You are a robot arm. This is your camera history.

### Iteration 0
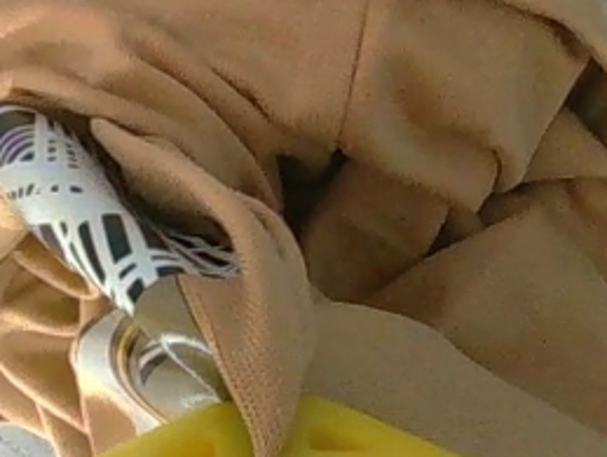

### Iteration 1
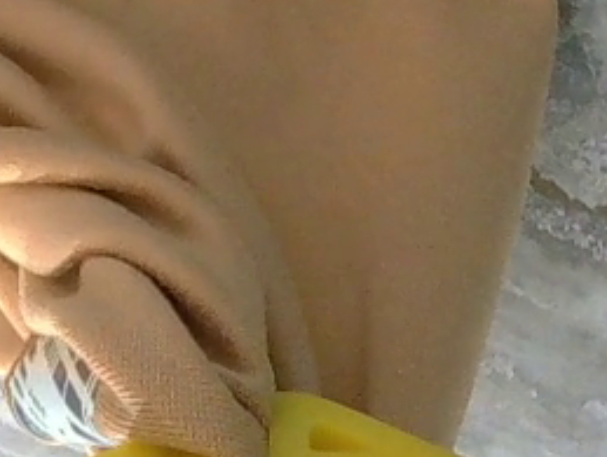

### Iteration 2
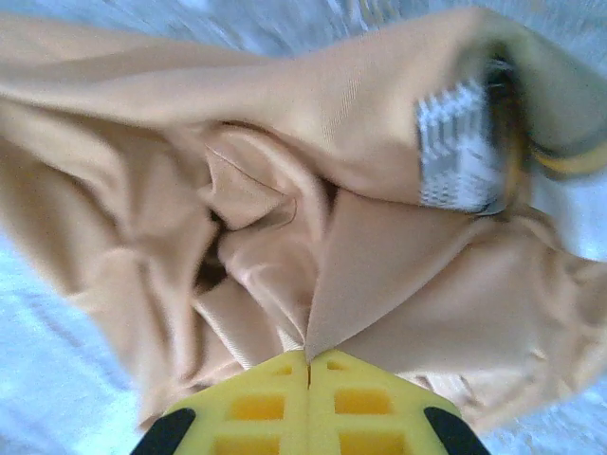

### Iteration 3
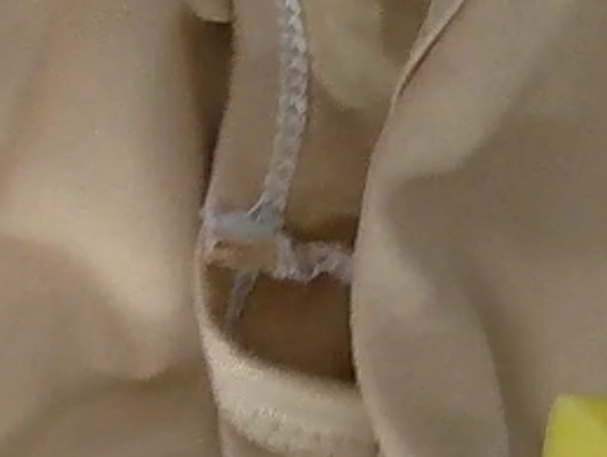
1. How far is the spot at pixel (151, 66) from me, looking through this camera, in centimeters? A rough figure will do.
12 centimetres
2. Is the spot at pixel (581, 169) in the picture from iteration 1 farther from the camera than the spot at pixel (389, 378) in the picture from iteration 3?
yes
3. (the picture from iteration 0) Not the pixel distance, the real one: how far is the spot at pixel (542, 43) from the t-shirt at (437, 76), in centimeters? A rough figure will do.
2 centimetres
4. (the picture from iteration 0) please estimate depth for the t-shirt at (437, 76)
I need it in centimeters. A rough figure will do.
14 centimetres
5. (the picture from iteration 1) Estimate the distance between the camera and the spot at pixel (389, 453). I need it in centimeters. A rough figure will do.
8 centimetres
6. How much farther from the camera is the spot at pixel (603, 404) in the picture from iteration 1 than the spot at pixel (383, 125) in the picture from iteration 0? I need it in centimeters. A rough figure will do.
7 centimetres
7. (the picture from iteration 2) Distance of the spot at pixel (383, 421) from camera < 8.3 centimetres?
yes
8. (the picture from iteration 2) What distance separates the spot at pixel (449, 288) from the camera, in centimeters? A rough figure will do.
19 centimetres
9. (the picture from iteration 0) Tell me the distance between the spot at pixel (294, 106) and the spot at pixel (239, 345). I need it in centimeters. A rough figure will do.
6 centimetres
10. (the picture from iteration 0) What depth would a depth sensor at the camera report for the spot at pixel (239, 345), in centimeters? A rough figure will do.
9 centimetres
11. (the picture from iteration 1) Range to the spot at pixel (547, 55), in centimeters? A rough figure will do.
19 centimetres
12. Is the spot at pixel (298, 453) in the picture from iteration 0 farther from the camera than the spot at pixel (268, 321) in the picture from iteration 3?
no
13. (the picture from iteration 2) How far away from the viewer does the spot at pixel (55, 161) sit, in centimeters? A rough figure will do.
25 centimetres
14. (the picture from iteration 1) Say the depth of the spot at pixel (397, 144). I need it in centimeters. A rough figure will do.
18 centimetres
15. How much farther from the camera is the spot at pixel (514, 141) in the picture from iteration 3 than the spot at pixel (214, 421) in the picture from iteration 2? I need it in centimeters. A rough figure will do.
6 centimetres
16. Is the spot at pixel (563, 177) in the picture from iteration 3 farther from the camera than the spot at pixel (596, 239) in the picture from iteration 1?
no
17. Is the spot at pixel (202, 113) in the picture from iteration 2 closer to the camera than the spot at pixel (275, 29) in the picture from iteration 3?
no
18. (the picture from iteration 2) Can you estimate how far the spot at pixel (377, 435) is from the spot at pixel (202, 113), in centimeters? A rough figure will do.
19 centimetres
